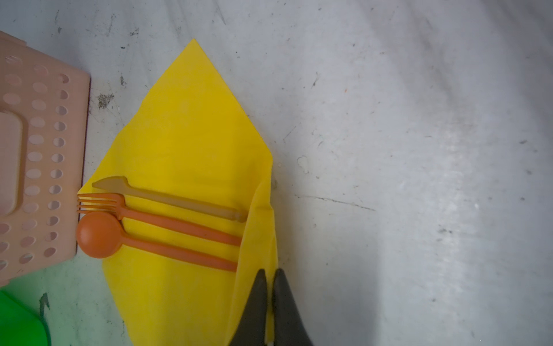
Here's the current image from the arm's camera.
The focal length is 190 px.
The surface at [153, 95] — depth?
169 mm
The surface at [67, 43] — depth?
236 mm
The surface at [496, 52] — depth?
85 mm
